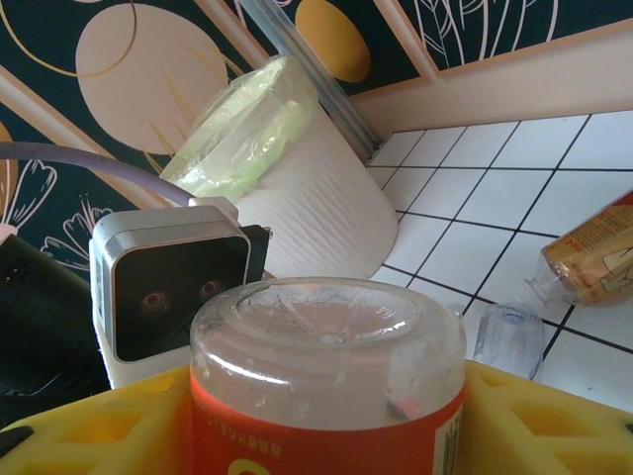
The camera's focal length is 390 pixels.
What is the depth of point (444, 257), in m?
0.524
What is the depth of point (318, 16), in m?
0.698
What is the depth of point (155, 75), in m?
0.690
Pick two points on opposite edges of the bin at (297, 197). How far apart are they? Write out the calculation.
Real size ~ 38.2 cm
Edges: (211, 103), (387, 257)
Size in the image = sqrt((387 - 211)**2 + (257 - 103)**2) = 234 px
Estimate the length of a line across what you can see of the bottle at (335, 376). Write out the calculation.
Real size ~ 5.3 cm
Edges: (190, 376), (464, 376)
Size in the image = 464 - 190 = 274 px
